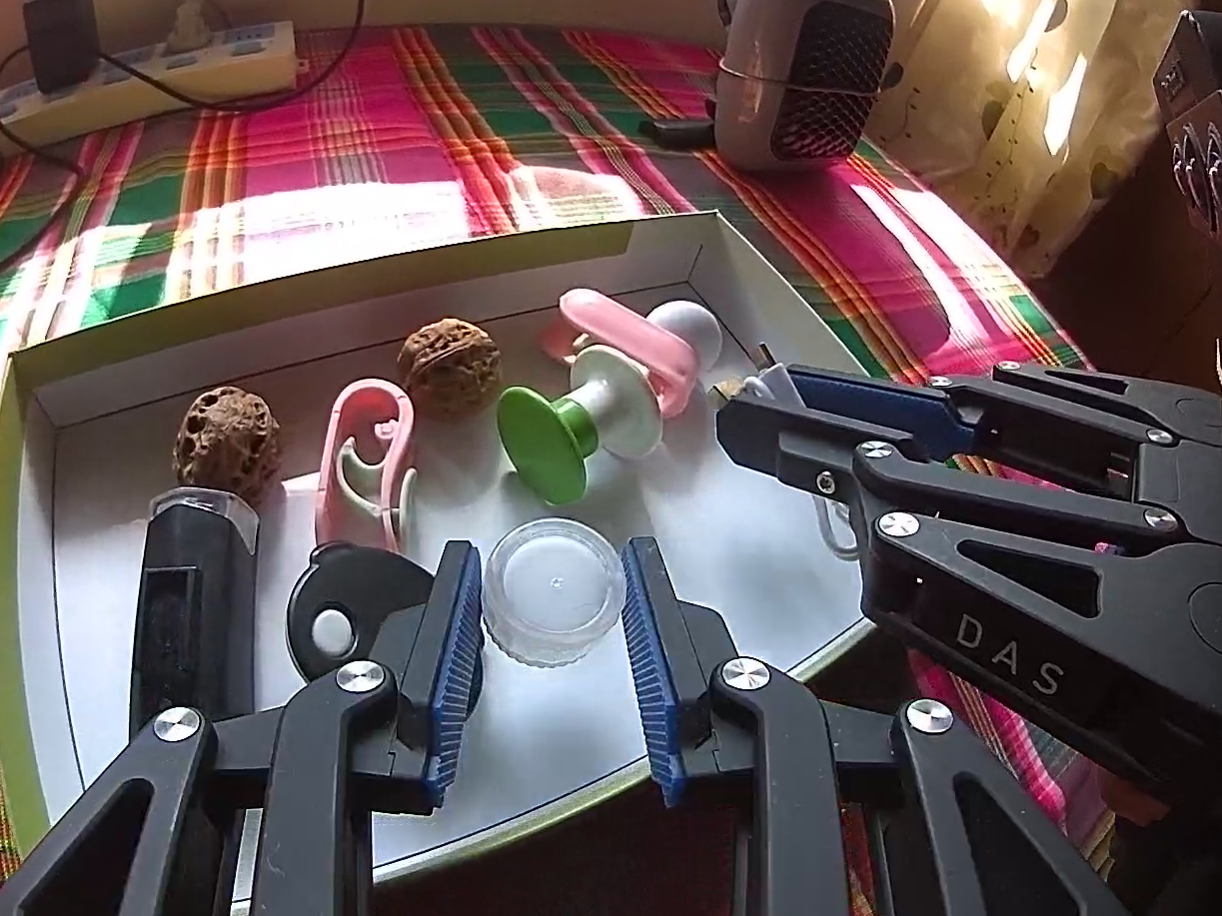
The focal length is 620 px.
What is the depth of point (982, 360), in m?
0.258
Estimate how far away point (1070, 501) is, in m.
0.077
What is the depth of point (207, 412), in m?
0.133
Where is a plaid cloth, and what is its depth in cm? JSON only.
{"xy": [445, 135], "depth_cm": 29.2}
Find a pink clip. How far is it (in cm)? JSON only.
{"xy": [373, 410], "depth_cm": 15.7}
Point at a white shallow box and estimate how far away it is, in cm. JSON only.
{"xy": [89, 414], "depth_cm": 15.0}
